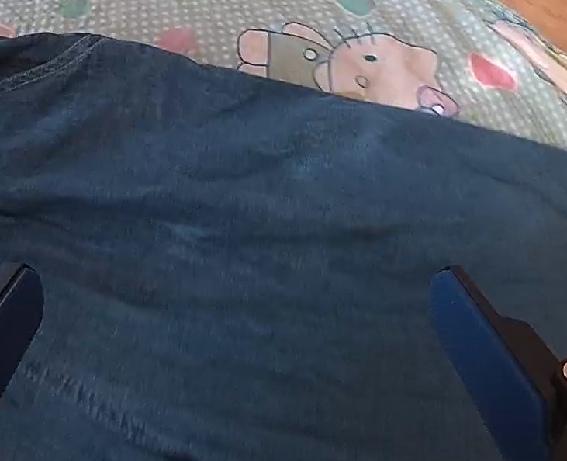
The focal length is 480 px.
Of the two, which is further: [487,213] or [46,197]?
[487,213]

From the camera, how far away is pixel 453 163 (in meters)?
0.22

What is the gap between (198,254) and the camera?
0.19 meters

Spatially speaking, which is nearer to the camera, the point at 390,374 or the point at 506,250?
the point at 390,374

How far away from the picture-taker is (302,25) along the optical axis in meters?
0.26

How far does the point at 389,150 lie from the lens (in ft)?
0.72

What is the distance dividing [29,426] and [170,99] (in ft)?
0.51

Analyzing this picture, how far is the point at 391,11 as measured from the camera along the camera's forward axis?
0.919ft

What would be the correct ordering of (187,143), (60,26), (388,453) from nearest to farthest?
(388,453), (187,143), (60,26)

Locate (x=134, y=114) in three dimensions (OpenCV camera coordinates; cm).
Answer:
(-6.9, -5.2, 20.7)

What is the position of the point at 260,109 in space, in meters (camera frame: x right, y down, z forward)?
(-0.011, -0.057, 0.220)

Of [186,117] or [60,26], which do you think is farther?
[60,26]

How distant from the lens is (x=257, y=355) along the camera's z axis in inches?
6.76

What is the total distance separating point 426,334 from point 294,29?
7.29 inches

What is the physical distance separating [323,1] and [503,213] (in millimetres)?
172

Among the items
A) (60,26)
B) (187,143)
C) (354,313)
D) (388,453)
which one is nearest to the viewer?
(388,453)

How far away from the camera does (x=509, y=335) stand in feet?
0.28

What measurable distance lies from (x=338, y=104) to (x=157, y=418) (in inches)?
6.44

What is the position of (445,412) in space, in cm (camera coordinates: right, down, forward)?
(6.3, 7.3, 17.0)

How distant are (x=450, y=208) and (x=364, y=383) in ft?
0.29

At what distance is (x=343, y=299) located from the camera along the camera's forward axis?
0.19 m

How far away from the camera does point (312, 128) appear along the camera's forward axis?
21.9cm

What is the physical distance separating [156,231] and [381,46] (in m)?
0.17
